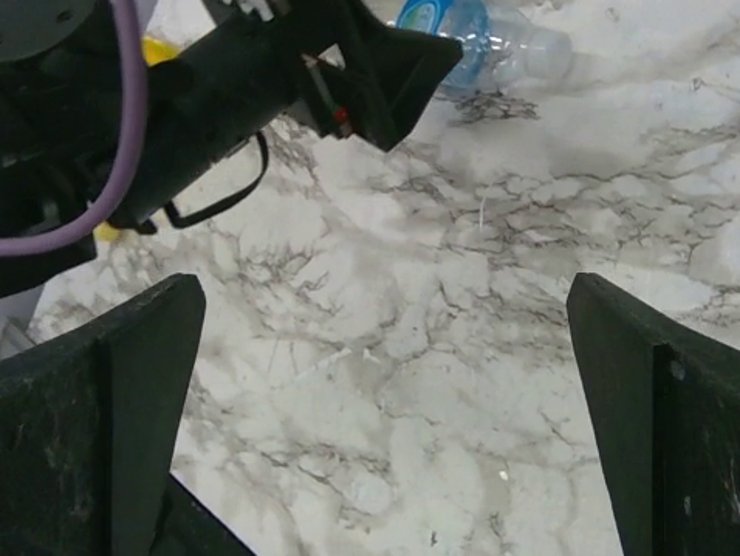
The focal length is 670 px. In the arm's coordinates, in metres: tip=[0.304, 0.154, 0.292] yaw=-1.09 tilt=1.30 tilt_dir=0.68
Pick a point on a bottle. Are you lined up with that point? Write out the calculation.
Bottle: at (514, 50)
Going straight down, the gripper lands at: (690, 382)
Offset right in the image ≈ -0.086 m
Offset up in the image ≈ 0.239 m
Image right, in the arm's axes = (cos(yaw), sin(yaw)) = (cos(-1.09), sin(-1.09)) = (0.462, -0.887)
Image up, in the arm's axes = (-sin(yaw), cos(yaw)) = (0.887, 0.462)
Move = offset right * image right + offset up * image up = -0.086 * (0.462, -0.887) + 0.239 * (0.887, 0.462) = (0.172, 0.187) m
Goal = tip + move = (0.304, 0.154) + (0.172, 0.187) = (0.476, 0.341) m
Length of the move = sqrt(0.172^2 + 0.187^2) = 0.254 m
Lined up (within 0.02 m)? 0.254 >= 0.02, so no
